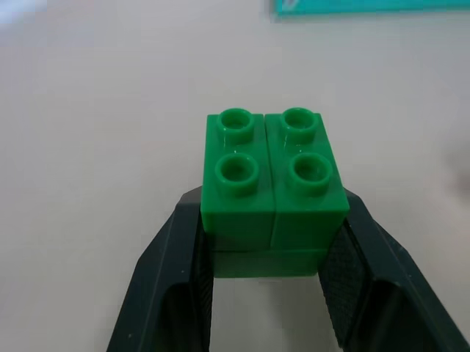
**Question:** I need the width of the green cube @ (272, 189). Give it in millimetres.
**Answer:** Approx. 33 millimetres

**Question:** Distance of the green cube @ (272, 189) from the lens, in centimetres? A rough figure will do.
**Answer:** Approx. 7 centimetres

